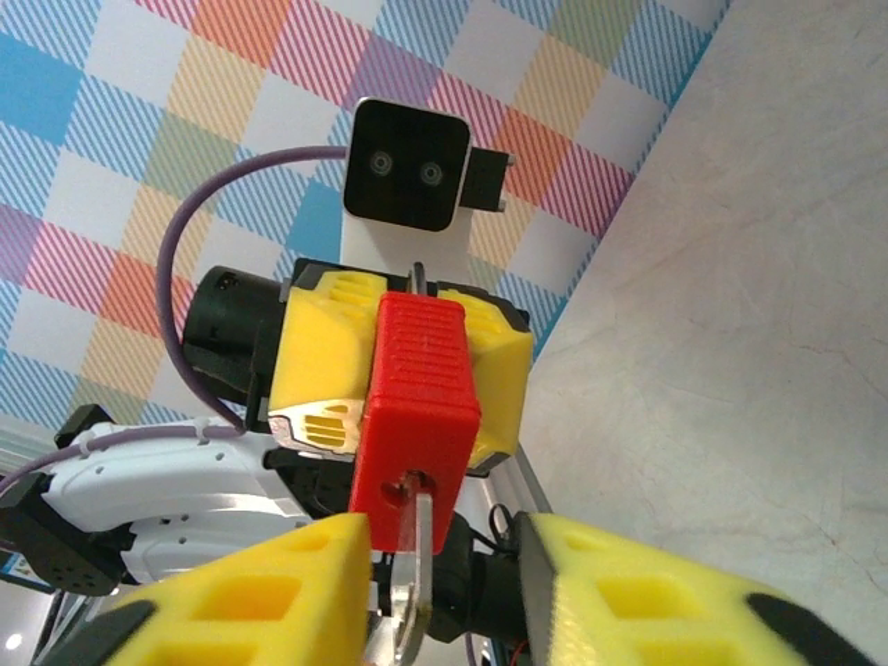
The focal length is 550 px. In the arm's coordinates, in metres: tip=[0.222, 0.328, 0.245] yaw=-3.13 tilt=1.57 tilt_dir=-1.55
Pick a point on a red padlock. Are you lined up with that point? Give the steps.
Red padlock: pixel (418, 403)
Going straight down, the gripper lands at: (446, 540)
Error right in the image: about 0.014 m, ignoring height (the point only appears left of the landing spot because of the viewpoint)
Error up in the image: about 0.013 m
Image right, in the arm's axes = (cos(yaw), sin(yaw)) = (cos(-3.13), sin(-3.13)) = (-1.000, -0.012)
Image up, in the arm's axes = (-sin(yaw), cos(yaw)) = (0.012, -1.000)
Move = error right * image right + error up * image up = 0.014 * (-1.000, -0.012) + 0.013 * (0.012, -1.000) = (-0.014, -0.013) m
Goal = tip + move = (0.222, 0.328) + (-0.014, -0.013) = (0.208, 0.315) m
Distance to move = sqrt((-0.014)^2 + (-0.013)^2) = 0.019 m
Lined up (within 0.02 m)? 0.019 < 0.02, so yes
